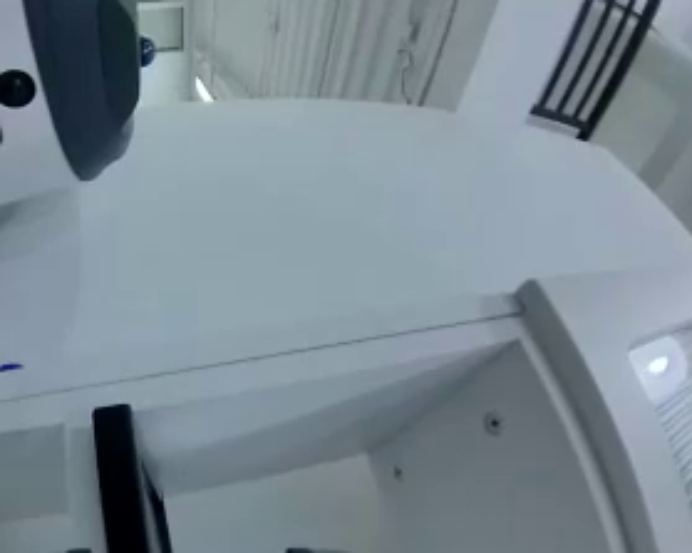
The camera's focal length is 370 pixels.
the depth at the spot at (187, 497)? No need to be exact. Answer: 29 cm
the depth at the spot at (288, 539)? No need to be exact. Answer: 30 cm
the depth at the spot at (167, 83)? No need to be exact. Answer: 491 cm
the depth at the spot at (484, 544)? No need to be exact. Answer: 24 cm
the depth at the spot at (353, 541)? No need to be exact. Answer: 32 cm
